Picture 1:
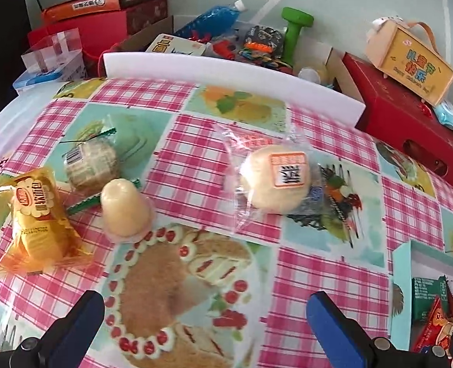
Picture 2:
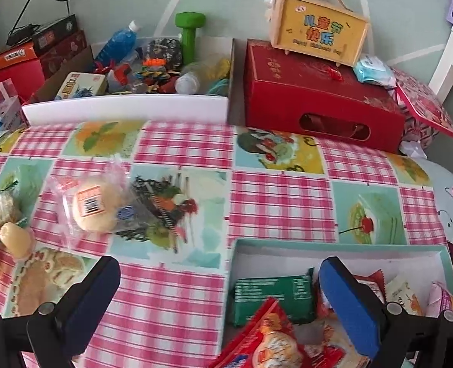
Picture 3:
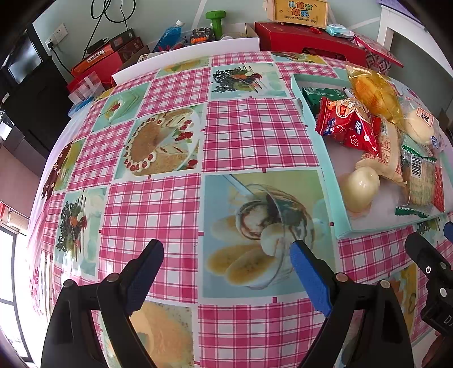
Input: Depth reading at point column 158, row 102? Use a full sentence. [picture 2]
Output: Relative to the camera, point column 158, row 102 sits at a depth of 12.9 inches.
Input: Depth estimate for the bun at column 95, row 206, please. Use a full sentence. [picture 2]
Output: The image puts the bun at column 95, row 206 at a depth of 7.9 inches.
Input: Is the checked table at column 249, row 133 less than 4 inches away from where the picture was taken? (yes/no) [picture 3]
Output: No
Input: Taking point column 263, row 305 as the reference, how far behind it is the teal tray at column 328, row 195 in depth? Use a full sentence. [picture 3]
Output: The teal tray at column 328, row 195 is farther from the camera than point column 263, row 305 by 1.1 inches.
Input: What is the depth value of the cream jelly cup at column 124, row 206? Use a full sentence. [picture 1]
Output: The range from the camera to the cream jelly cup at column 124, row 206 is 6.1 inches.
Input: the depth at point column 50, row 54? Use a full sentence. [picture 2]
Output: The estimated depth of point column 50, row 54 from the camera is 14.9 inches.
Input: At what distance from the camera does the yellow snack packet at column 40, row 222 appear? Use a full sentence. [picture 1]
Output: The z-distance from the camera to the yellow snack packet at column 40, row 222 is 4.9 inches.
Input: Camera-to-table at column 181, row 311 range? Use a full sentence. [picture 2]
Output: The depth of the table at column 181, row 311 is 7.5 inches.
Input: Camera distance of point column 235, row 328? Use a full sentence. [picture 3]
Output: The distance from the camera to point column 235, row 328 is 4.4 inches.
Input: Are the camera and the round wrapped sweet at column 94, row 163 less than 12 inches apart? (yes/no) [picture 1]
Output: Yes
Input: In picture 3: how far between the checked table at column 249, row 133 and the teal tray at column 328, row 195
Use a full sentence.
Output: Taking depth into account, the checked table at column 249, row 133 and the teal tray at column 328, row 195 are 4.4 inches apart.
